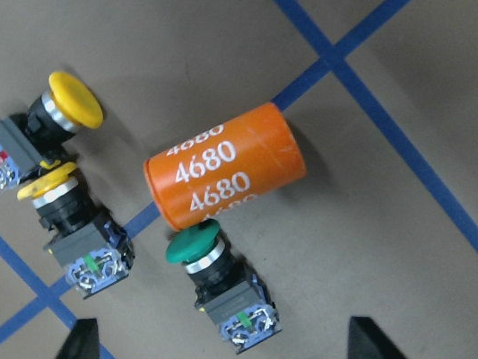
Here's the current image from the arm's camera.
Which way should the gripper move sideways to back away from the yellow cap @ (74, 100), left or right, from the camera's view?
right
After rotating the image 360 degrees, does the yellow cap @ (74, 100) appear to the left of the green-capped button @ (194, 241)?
yes
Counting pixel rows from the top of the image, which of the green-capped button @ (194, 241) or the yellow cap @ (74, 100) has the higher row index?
the green-capped button
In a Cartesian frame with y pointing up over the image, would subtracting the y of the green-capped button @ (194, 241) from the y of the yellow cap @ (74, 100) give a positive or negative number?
positive
